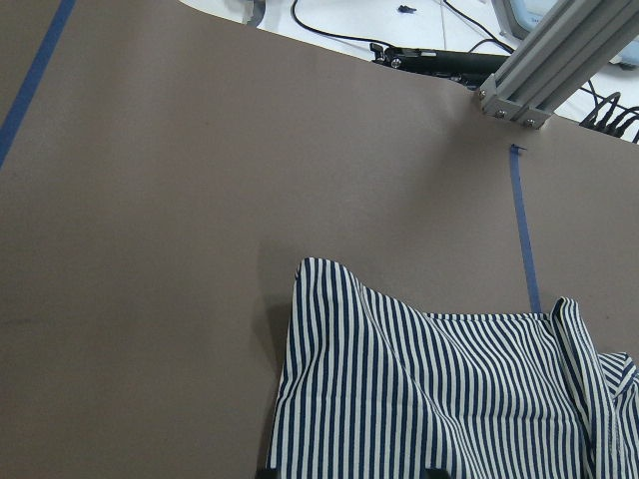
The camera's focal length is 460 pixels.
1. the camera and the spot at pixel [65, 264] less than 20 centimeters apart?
No.
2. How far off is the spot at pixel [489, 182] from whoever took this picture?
41.6 centimeters.
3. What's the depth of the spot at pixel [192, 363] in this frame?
27.7 centimeters.
